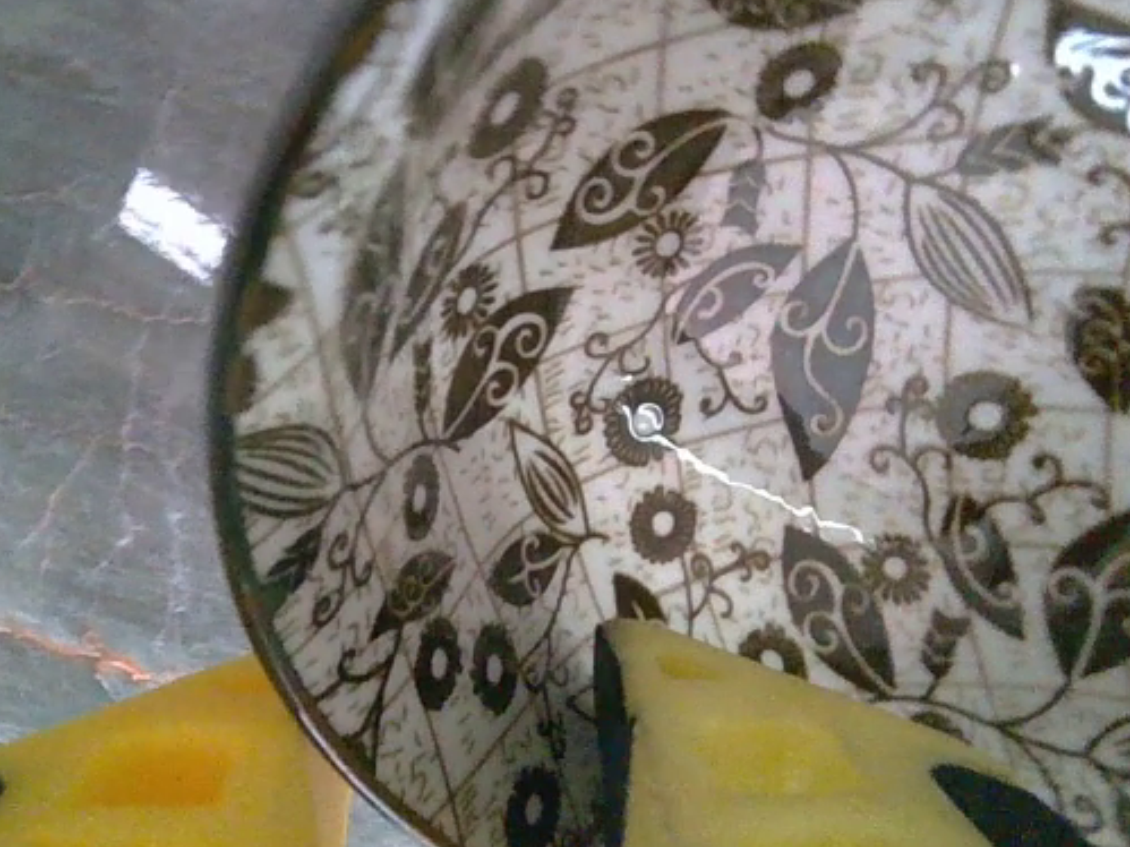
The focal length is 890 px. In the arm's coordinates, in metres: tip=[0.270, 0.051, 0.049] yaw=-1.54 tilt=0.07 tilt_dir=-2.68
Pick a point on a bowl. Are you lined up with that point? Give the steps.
Bowl: at (718, 266)
Going straight down, the gripper lands at: (484, 671)
Error right in the image ≈ 0.030 m
Error up in the image ≈ 0.030 m
Image right, in the arm's axes = (cos(yaw), sin(yaw)) = (cos(-1.54), sin(-1.54)) = (0.031, -1.000)
Image up, in the arm's axes = (-sin(yaw), cos(yaw)) = (1.000, 0.031)
Move = error right × image right + error up × image up = 0.030 × (0.031, -1.000) + 0.030 × (1.000, 0.031) = (0.031, -0.029) m
New position = tip + move = (0.270, 0.051) + (0.031, -0.029) = (0.301, 0.022) m
Length of the move = √(0.031² + (-0.029)²) = 0.042 m
Lined up (within 0.02 m)? 0.042 ≥ 0.02, so no
